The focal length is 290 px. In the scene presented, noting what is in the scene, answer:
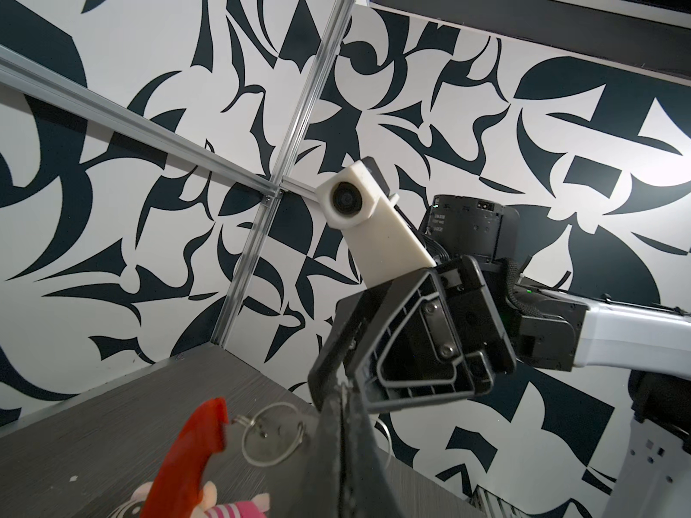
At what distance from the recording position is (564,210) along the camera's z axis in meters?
0.646

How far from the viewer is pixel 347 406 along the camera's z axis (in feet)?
0.280

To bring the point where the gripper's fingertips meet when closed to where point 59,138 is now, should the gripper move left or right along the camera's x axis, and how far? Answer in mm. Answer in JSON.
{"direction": "left", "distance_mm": 341}

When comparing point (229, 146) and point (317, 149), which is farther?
point (317, 149)

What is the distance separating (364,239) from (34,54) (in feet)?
1.302

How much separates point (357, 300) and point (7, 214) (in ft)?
1.397

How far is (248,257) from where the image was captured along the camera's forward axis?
2.625ft

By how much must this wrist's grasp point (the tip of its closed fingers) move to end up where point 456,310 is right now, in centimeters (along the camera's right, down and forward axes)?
(6.8, -1.9, 7.9)

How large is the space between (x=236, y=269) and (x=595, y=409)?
2.925 feet

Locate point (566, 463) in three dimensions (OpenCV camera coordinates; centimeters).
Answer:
(47.8, 41.3, 65.1)

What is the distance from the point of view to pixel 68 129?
1.119ft

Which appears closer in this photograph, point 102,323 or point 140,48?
point 140,48

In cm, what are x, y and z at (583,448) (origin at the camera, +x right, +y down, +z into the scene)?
(50.9, 37.9, 64.3)

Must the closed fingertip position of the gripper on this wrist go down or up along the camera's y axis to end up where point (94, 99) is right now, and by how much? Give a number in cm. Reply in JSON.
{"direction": "up", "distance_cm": 22.2}

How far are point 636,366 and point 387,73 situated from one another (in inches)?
28.59

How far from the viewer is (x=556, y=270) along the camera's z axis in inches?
25.63

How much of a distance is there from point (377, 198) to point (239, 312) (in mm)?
745

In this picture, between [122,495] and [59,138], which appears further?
[122,495]

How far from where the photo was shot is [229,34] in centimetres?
48.6

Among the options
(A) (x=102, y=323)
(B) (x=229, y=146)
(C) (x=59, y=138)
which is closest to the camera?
(C) (x=59, y=138)

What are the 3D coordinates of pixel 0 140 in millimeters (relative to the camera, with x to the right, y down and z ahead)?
(-363, -116, 294)

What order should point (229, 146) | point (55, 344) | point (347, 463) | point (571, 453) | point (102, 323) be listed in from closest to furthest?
1. point (347, 463)
2. point (55, 344)
3. point (102, 323)
4. point (229, 146)
5. point (571, 453)

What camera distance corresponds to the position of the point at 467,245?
8.87 inches

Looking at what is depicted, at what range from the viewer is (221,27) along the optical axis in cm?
46.5

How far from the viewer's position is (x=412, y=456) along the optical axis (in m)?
0.721

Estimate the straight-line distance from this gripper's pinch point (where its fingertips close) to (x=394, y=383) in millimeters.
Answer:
37

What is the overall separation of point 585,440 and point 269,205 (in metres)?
0.888
